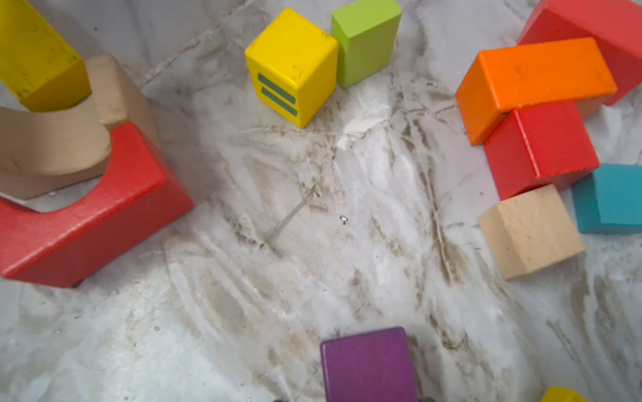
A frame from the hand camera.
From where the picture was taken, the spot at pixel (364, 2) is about 14.8 centimetres away.
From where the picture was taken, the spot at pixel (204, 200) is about 15.0 centimetres away.
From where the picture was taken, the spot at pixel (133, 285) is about 13.8 centimetres away.
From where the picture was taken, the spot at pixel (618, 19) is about 14.7 centimetres away.
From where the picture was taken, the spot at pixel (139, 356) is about 12.8 centimetres away.
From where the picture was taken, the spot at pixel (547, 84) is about 13.5 centimetres away.
